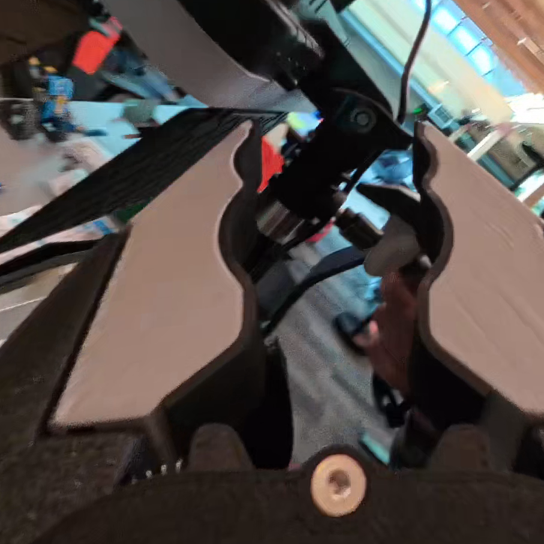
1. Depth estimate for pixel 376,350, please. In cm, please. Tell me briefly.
Measured from the camera, pixel 376,350 is 34.2cm away.
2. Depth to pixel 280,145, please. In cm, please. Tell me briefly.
The distance from the camera to pixel 280,145 is 195.8cm.
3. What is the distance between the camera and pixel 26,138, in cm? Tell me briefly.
From the lens, pixel 26,138 is about 126.3cm away.
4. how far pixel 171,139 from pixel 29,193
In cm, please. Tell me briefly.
Taking depth into account, pixel 171,139 and pixel 29,193 are 108.6cm apart.
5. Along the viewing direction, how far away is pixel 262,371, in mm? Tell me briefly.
Measured from the camera, pixel 262,371 is 85mm away.
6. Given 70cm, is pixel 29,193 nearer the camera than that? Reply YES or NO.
NO
